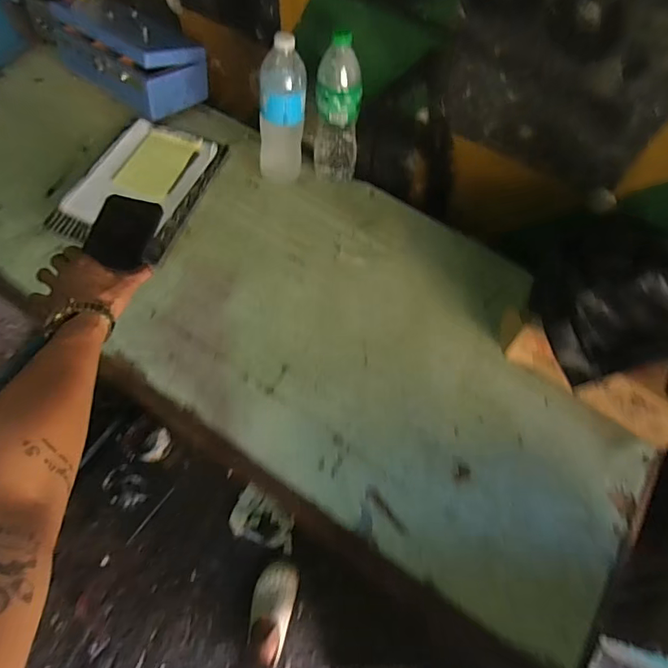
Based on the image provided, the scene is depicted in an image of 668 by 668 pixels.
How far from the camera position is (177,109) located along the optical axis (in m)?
0.92

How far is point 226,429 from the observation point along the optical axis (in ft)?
2.25

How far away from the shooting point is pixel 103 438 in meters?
1.28

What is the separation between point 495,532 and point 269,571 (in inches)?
31.98

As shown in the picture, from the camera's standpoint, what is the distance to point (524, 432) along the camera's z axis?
70.0 cm

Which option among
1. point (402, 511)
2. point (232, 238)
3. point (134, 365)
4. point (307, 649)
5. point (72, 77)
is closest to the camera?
point (402, 511)

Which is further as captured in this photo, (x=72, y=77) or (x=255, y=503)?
(x=255, y=503)

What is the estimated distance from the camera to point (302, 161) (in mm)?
878

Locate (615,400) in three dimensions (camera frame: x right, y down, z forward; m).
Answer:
(0.419, 0.100, 0.661)

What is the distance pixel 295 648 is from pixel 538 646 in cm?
82.7

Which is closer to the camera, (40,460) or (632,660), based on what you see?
(40,460)

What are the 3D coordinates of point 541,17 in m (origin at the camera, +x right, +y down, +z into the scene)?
(0.255, -0.390, 0.546)

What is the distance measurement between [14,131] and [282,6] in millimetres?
597

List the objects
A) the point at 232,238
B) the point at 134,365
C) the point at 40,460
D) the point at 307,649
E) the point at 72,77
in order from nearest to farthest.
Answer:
the point at 40,460 → the point at 134,365 → the point at 232,238 → the point at 72,77 → the point at 307,649

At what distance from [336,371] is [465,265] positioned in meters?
0.32

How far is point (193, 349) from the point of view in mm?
734

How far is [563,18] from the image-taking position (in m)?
0.54

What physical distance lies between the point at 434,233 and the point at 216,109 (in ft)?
1.84

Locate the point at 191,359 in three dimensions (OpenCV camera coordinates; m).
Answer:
(-0.234, 0.041, 0.728)

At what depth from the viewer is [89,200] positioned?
805 millimetres

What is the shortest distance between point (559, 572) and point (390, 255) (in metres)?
0.56

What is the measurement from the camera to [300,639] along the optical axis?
3.914ft

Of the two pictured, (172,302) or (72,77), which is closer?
(172,302)
